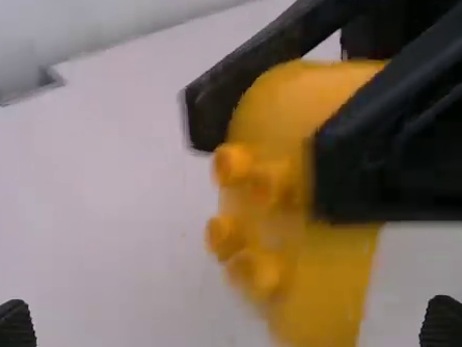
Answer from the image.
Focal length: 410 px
Q1. Which way must you shift to be aligned with the studded yellow block at 332,275: left or right?
A1. Right

Q2. Tell me whether the studded yellow block at 332,275 is above or below the gripper axis in the wrist view, and how far. I need it in mm.
A2. 22 millimeters up

